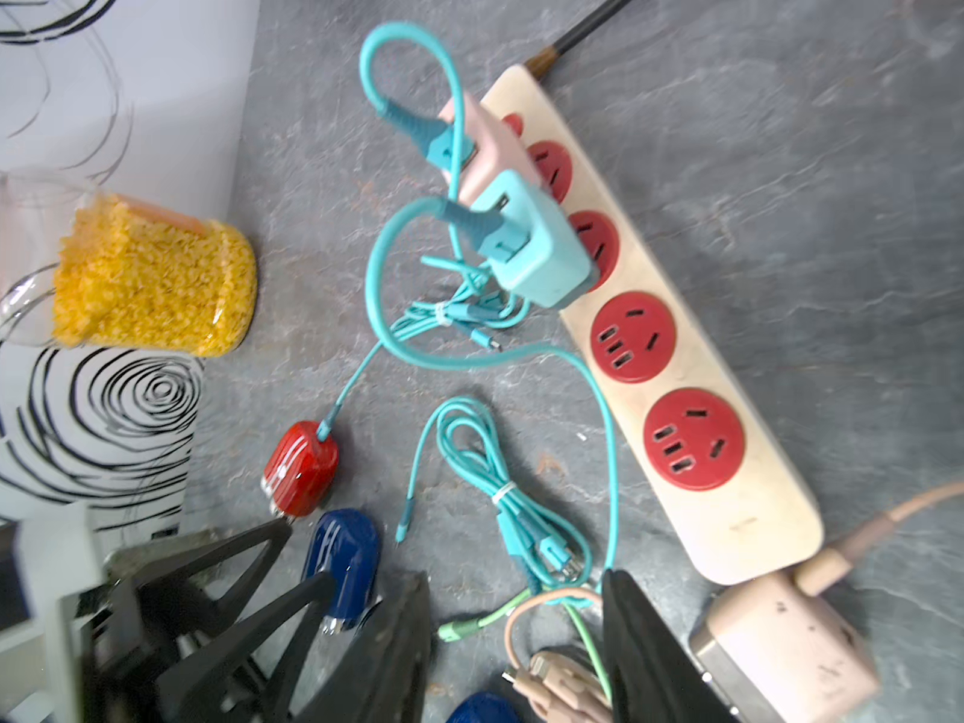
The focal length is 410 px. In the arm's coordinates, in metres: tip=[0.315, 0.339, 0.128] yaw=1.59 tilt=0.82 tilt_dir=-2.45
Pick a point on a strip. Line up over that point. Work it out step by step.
Strip: at (755, 520)
Where the gripper would land: (653, 507)
Gap right in the picture ≈ 0.044 m
Gap up in the picture ≈ 0.004 m
Picture right, in the arm's axes = (cos(yaw), sin(yaw)) = (cos(1.59), sin(1.59)) = (-0.019, 1.000)
Picture up, in the arm's axes = (-sin(yaw), cos(yaw)) = (-1.000, -0.019)
Move = gap right * picture right + gap up * picture up = 0.044 * (-0.019, 1.000) + 0.004 * (-1.000, -0.019) = (-0.005, 0.044) m
New position = tip + move = (0.315, 0.339) + (-0.005, 0.044) = (0.310, 0.383) m
Distance to move = sqrt((-0.005)^2 + 0.044^2) = 0.044 m
Lined up to begin with (within 0.02 m)? 0.044 >= 0.02, so no
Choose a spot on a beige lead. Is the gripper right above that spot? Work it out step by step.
Beige lead: at (550, 682)
Where the gripper would land: (653, 507)
Gap right in the picture ≈ -0.042 m
Gap up in the picture ≈ -0.075 m
Picture right, in the arm's axes = (cos(yaw), sin(yaw)) = (cos(1.59), sin(1.59)) = (-0.019, 1.000)
Picture up, in the arm's axes = (-sin(yaw), cos(yaw)) = (-1.000, -0.019)
Move = gap right * picture right + gap up * picture up = -0.042 * (-0.019, 1.000) + (-0.075) * (-1.000, -0.019) = (0.076, -0.041) m
New position = tip + move = (0.315, 0.339) + (0.076, -0.041) = (0.391, 0.298) m
Distance to move = sqrt(0.076^2 + (-0.041)^2) = 0.086 m
Lined up (within 0.02 m)? 0.086 >= 0.02, so no
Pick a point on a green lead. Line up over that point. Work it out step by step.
Green lead: at (481, 620)
Where the gripper would land: (653, 507)
Gap right in the picture ≈ -0.101 m
Gap up in the picture ≈ -0.071 m
Picture right, in the arm's axes = (cos(yaw), sin(yaw)) = (cos(1.59), sin(1.59)) = (-0.019, 1.000)
Picture up, in the arm's axes = (-sin(yaw), cos(yaw)) = (-1.000, -0.019)
Move = gap right * picture right + gap up * picture up = -0.101 * (-0.019, 1.000) + (-0.071) * (-1.000, -0.019) = (0.073, -0.100) m
New position = tip + move = (0.315, 0.339) + (0.073, -0.100) = (0.388, 0.239) m
Distance to move = sqrt(0.073^2 + (-0.100)^2) = 0.124 m
Lined up to begin with (within 0.02 m)? 0.124 >= 0.02, so no
